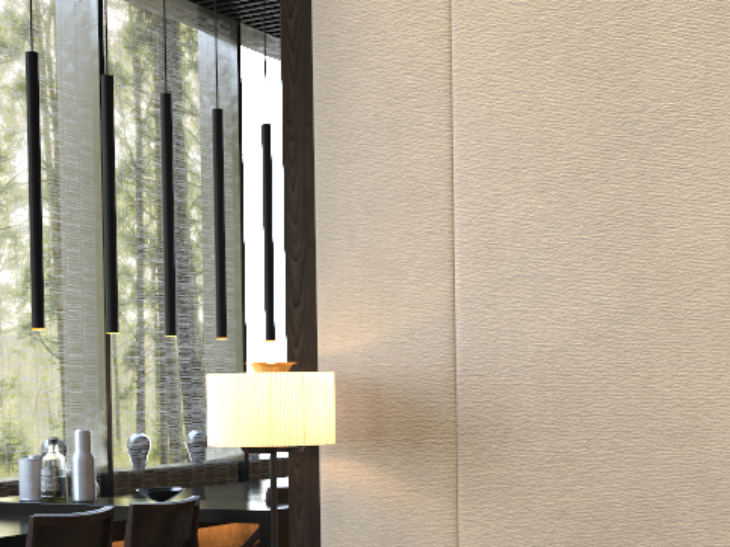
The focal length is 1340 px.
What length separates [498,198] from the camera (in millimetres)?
3932

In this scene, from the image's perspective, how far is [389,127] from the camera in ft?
13.5

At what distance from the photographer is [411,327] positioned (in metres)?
4.04

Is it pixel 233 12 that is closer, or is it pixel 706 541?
pixel 706 541

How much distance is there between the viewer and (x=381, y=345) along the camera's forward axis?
409 centimetres

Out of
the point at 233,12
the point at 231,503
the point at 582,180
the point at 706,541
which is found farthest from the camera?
the point at 233,12

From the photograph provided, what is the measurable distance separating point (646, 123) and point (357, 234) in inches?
37.2

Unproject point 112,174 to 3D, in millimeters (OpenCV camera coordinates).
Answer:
(-1237, -478, 6690)

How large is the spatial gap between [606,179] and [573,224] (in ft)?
0.51

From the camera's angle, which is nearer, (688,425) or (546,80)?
(688,425)

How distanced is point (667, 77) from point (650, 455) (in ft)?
3.37

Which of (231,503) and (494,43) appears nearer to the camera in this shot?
(494,43)

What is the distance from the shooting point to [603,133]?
12.4 feet

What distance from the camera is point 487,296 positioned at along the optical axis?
3.93 metres

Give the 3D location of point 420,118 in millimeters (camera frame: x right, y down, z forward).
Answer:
(168, -457, 4076)

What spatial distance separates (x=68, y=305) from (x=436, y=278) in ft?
15.2

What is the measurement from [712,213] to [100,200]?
17.9ft

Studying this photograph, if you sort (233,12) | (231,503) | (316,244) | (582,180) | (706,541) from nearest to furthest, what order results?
(706,541)
(582,180)
(316,244)
(231,503)
(233,12)

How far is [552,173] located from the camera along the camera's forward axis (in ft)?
12.6

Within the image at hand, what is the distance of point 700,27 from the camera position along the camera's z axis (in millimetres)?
3680

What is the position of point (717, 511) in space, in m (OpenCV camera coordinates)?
(0.95, 0.64, 3.54)

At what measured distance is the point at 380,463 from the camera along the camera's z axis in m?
4.06

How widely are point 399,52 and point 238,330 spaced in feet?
18.8
